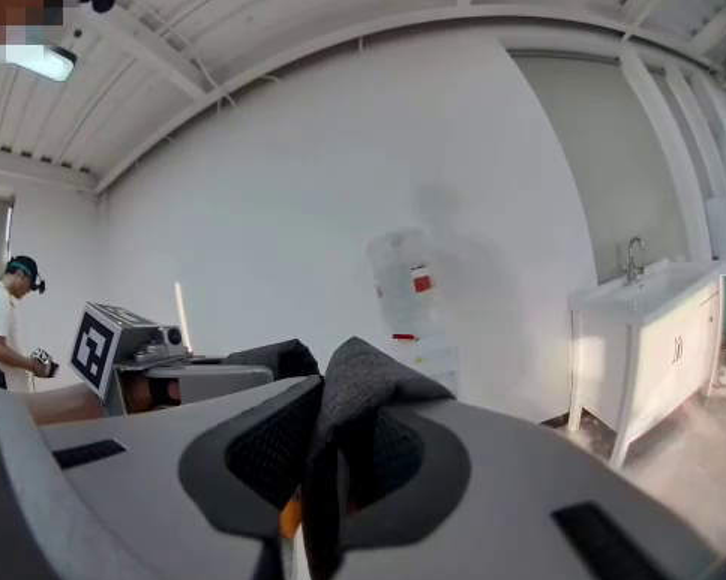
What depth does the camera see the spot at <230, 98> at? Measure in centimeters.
~113.0 cm
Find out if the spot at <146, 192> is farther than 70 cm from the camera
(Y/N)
Y
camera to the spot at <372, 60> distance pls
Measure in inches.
~41.5 in
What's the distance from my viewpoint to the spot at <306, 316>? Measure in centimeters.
~123.8 cm
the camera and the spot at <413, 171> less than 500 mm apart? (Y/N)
N
